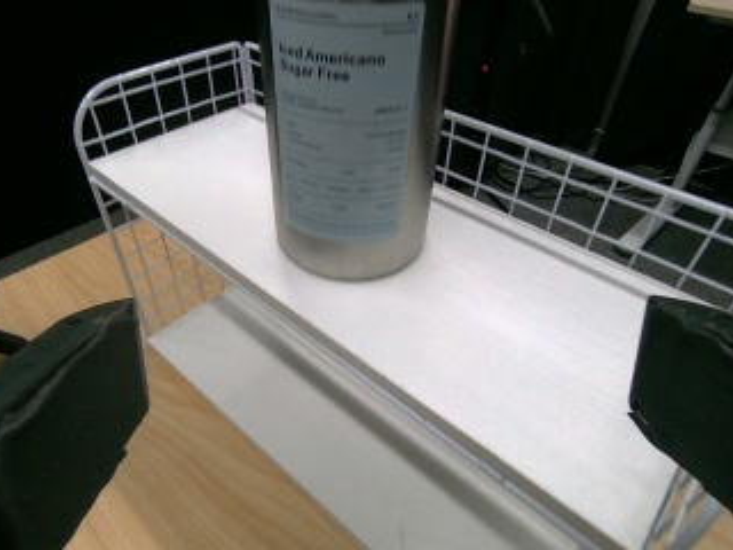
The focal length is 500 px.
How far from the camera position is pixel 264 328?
1.604ft

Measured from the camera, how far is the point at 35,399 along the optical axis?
2.29 inches

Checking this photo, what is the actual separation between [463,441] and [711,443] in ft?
0.439

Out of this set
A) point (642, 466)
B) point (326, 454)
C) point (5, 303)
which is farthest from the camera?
point (5, 303)

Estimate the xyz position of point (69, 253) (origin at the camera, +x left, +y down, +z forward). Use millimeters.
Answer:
(362, -27, 587)

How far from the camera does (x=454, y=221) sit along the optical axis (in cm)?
30.2

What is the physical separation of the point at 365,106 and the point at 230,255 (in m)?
0.116

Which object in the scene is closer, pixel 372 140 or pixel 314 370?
pixel 372 140

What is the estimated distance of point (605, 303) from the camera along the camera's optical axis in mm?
258

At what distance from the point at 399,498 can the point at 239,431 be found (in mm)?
144

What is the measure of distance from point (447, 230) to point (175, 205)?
0.166 metres

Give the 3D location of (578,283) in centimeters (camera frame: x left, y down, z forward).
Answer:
(-11.2, 0.4, 26.8)

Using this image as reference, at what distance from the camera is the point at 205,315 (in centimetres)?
49.8

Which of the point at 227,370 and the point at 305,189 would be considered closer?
the point at 305,189

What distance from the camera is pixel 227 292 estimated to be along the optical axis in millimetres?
525

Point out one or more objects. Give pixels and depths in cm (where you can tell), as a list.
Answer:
- wooden table (191, 482): 38.2 cm
- metal can (353, 138): 20.5 cm
- white wire rack (569, 379)

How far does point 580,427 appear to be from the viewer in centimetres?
20.2

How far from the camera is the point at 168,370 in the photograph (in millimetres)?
460
